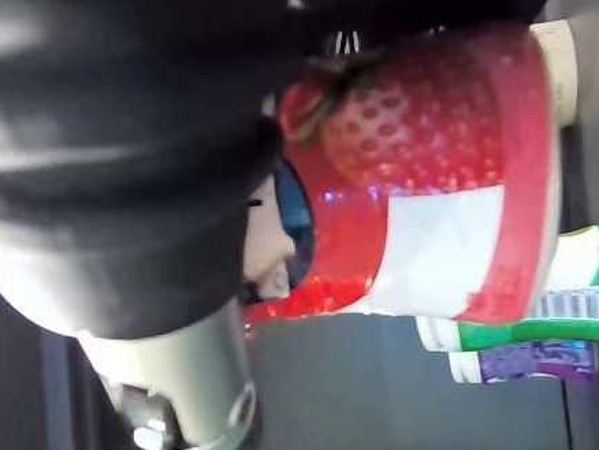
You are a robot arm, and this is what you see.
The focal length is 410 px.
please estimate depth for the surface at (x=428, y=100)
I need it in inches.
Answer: I'd estimate 3.3 in.
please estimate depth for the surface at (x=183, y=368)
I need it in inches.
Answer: I'd estimate 3.2 in.
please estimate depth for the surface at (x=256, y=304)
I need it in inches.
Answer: I'd estimate 3.8 in.
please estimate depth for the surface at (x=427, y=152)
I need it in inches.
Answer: I'd estimate 3.3 in.
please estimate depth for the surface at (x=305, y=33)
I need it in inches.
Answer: I'd estimate 3.4 in.
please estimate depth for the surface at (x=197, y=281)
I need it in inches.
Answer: I'd estimate 2.8 in.
